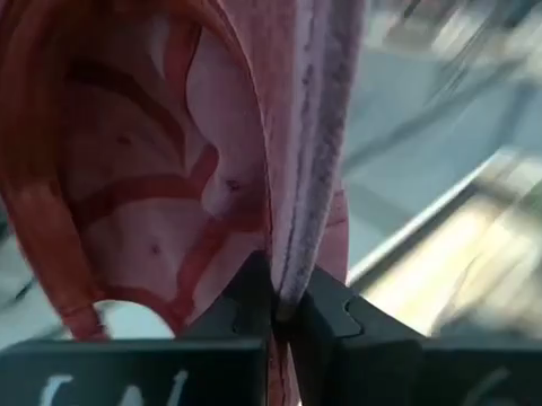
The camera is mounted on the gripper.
Relative to the camera, the fabric @ column 163, row 169 sits at a depth of 5.9 inches.
A string stretched from the fabric @ column 163, row 169 to the spot at column 154, row 97 would measure 1.2 inches.
The distance of the spot at column 498, row 108 from the spot at column 228, row 149 is about 130.9 inches.
